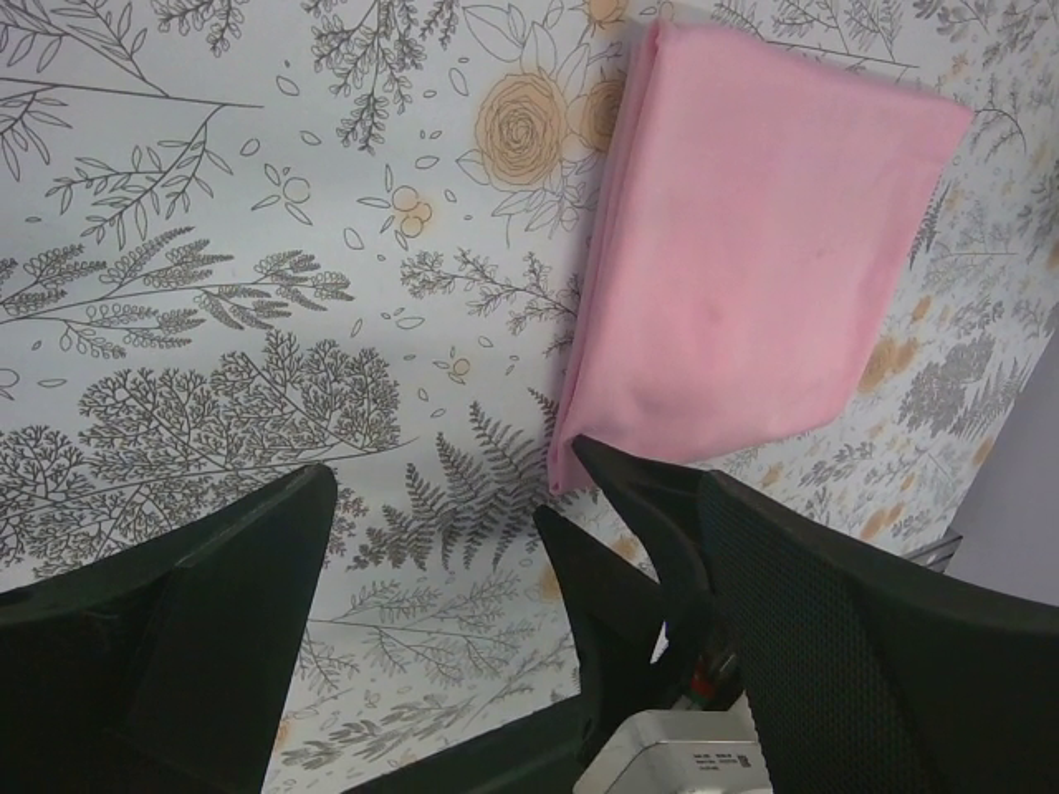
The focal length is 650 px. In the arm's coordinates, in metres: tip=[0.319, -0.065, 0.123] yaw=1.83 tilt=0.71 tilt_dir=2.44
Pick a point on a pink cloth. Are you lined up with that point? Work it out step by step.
Pink cloth: pixel (770, 181)
Spot straight below the gripper: (334, 332)
Offset right in the image ≈ 0.207 m
Offset up in the image ≈ 0.035 m
Image right, in the arm's axes = (cos(yaw), sin(yaw)) = (cos(1.83), sin(1.83)) = (-0.256, 0.967)
Image up, in the arm's axes = (-sin(yaw), cos(yaw)) = (-0.967, -0.256)
Move = offset right × image right + offset up × image up = 0.207 × (-0.256, 0.967) + 0.035 × (-0.967, -0.256) = (-0.087, 0.191) m
New position = tip + move = (0.319, -0.065) + (-0.087, 0.191) = (0.232, 0.126) m
Length of the move = √((-0.087)² + 0.191²) = 0.210 m
Lined up (within 0.02 m)? 0.210 ≥ 0.02, so no
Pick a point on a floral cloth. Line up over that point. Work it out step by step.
Floral cloth: pixel (295, 224)
Spot straight below the gripper: (334, 332)
Offset right in the image ≈ -0.008 m
Offset up in the image ≈ 0.038 m
Image right, in the arm's axes = (cos(yaw), sin(yaw)) = (cos(1.83), sin(1.83)) = (-0.256, 0.967)
Image up, in the arm's axes = (-sin(yaw), cos(yaw)) = (-0.967, -0.256)
Move = offset right × image right + offset up × image up = -0.008 × (-0.256, 0.967) + 0.038 × (-0.967, -0.256) = (-0.035, -0.017) m
New position = tip + move = (0.319, -0.065) + (-0.035, -0.017) = (0.284, -0.082) m
Length of the move = √((-0.035)² + (-0.017)²) = 0.039 m
Lined up already (within 0.02 m)? 0.039 ≥ 0.02, so no
